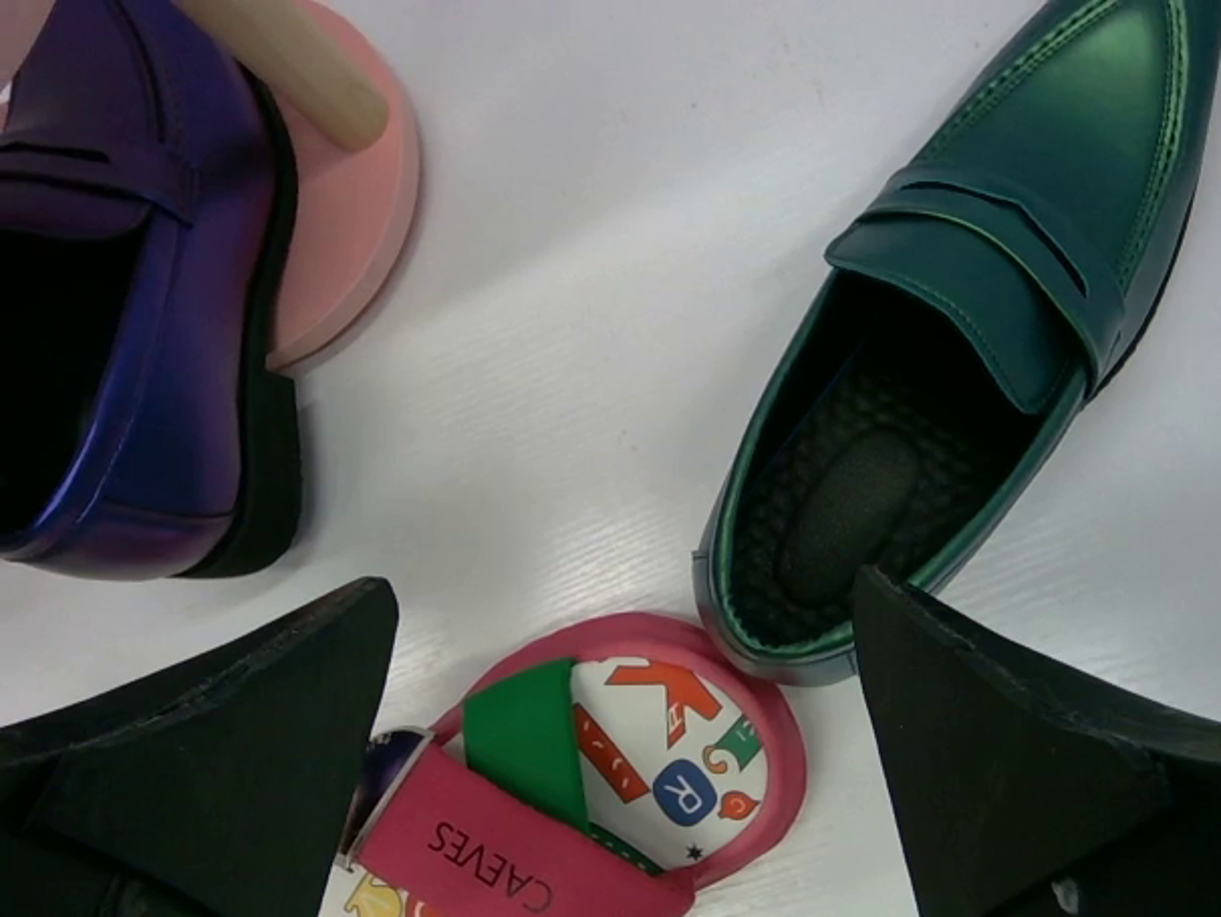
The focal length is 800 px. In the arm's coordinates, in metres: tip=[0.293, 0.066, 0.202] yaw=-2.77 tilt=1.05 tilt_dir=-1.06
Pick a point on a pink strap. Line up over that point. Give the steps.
Pink strap: at (512, 875)
Spot straight below the gripper: (700, 600)
Gap right in the image: about -0.065 m
Gap up in the image: about -0.085 m
Image right, in the arm's axes = (cos(yaw), sin(yaw)) = (cos(-2.77), sin(-2.77)) = (-0.932, -0.363)
Image up, in the arm's axes = (-sin(yaw), cos(yaw)) = (0.363, -0.932)
Move = gap right * image right + gap up * image up = -0.065 * (-0.932, -0.363) + (-0.085) * (0.363, -0.932) = (0.030, 0.103) m
New position = tip + move = (0.293, 0.066) + (0.030, 0.103) = (0.323, 0.169) m
Length of the move = sqrt(0.030^2 + 0.103^2) = 0.107 m
Lined up before moving (within 0.02 m)? 0.107 >= 0.02, so no
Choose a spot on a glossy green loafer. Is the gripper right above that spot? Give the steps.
Glossy green loafer: at (992, 291)
Spot straight below the gripper: (700, 600)
Gap right in the image: about 0.086 m
Gap up in the image: about 0.086 m
Image right, in the arm's axes = (cos(yaw), sin(yaw)) = (cos(-2.77), sin(-2.77)) = (-0.932, -0.363)
Image up, in the arm's axes = (-sin(yaw), cos(yaw)) = (0.363, -0.932)
Move = gap right * image right + gap up * image up = 0.086 * (-0.932, -0.363) + 0.086 * (0.363, -0.932) = (-0.049, -0.111) m
New position = tip + move = (0.293, 0.066) + (-0.049, -0.111) = (0.244, -0.045) m
Length of the move = sqrt((-0.049)^2 + (-0.111)^2) = 0.121 m
Lined up (within 0.02 m)? 0.121 >= 0.02, so no
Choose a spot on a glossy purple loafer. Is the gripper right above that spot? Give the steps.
Glossy purple loafer: at (150, 454)
Spot straight below the gripper: (700, 600)
Gap right in the image: about -0.187 m
Gap up in the image: about 0.051 m
Image right, in the arm's axes = (cos(yaw), sin(yaw)) = (cos(-2.77), sin(-2.77)) = (-0.932, -0.363)
Image up, in the arm's axes = (-sin(yaw), cos(yaw)) = (0.363, -0.932)
Move = gap right * image right + gap up * image up = -0.187 * (-0.932, -0.363) + 0.051 * (0.363, -0.932) = (0.193, 0.020) m
New position = tip + move = (0.293, 0.066) + (0.193, 0.020) = (0.486, 0.086) m
Length of the move = sqrt(0.193^2 + 0.020^2) = 0.194 m
Lined up (within 0.02 m)? 0.194 >= 0.02, so no
